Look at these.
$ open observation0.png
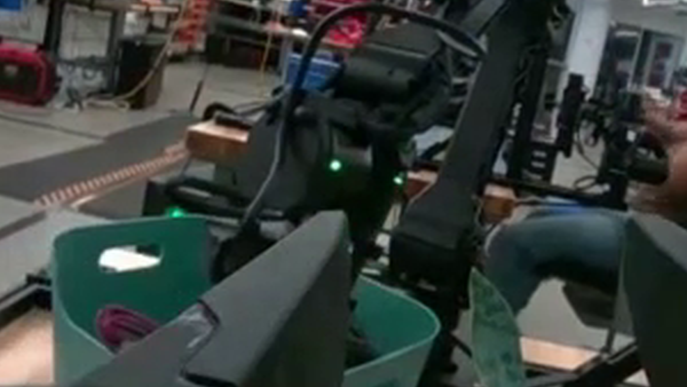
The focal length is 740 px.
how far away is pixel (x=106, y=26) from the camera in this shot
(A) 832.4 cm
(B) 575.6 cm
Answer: (B)
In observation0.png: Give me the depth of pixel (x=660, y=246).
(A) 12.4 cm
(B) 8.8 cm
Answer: (B)
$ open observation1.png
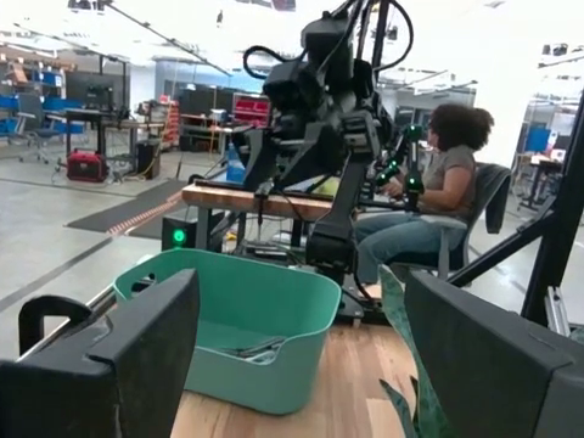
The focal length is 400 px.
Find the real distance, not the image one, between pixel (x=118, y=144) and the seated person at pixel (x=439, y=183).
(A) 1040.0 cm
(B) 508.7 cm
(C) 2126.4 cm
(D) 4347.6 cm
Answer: (B)
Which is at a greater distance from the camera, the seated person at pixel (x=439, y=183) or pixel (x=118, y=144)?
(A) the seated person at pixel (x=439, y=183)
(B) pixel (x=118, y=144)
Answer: (B)
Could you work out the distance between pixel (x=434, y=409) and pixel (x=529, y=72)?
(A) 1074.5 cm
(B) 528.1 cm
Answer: (B)
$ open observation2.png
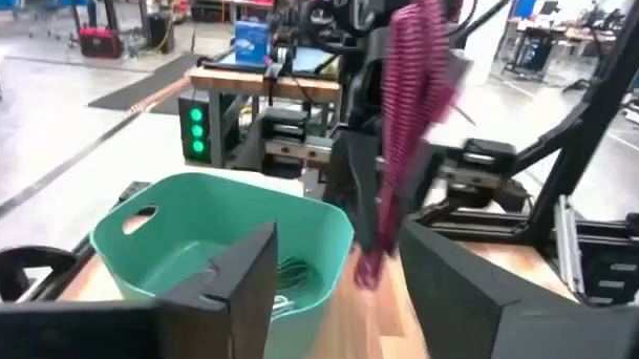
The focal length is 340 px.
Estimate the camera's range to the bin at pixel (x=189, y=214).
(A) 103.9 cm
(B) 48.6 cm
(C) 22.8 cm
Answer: (B)
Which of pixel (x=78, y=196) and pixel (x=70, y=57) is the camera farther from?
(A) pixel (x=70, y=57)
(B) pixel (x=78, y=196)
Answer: (A)
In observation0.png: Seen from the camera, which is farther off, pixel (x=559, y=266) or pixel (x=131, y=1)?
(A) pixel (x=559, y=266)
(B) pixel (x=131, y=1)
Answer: (B)
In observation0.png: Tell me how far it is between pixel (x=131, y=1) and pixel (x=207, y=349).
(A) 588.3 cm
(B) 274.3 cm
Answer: (A)
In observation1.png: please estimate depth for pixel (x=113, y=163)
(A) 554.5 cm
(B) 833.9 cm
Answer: (A)
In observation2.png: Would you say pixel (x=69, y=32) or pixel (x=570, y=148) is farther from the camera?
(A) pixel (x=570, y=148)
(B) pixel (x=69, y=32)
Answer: (B)
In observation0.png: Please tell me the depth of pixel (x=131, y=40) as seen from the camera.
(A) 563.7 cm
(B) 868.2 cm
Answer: (A)
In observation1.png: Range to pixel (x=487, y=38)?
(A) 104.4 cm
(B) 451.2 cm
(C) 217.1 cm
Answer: (B)
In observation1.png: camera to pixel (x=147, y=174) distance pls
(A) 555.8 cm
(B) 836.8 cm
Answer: (A)
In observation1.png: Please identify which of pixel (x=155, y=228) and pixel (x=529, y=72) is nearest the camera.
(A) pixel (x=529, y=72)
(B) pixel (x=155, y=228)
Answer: (B)
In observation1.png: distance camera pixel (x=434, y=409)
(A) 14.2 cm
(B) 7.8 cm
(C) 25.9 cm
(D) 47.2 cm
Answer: (C)
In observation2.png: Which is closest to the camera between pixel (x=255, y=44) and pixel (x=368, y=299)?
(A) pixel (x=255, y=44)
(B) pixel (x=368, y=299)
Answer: (B)
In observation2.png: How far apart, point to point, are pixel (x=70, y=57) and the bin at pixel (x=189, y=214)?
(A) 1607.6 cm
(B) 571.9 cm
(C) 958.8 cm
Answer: (B)
